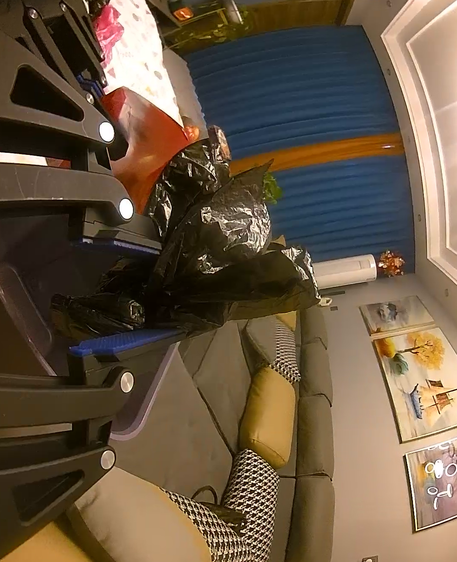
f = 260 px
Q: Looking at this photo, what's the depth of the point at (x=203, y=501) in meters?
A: 0.722 m
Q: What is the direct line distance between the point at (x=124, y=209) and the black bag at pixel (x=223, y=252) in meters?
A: 0.050 m
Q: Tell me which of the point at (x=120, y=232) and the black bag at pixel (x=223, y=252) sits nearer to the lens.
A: the point at (x=120, y=232)
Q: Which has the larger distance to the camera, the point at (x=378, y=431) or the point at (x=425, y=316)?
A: the point at (x=425, y=316)
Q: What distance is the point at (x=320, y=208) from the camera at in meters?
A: 3.061 m
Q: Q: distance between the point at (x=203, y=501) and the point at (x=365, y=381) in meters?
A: 1.667 m
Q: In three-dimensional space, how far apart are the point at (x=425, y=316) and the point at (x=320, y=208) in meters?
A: 1.813 m
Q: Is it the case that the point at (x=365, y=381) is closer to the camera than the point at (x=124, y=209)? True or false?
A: false
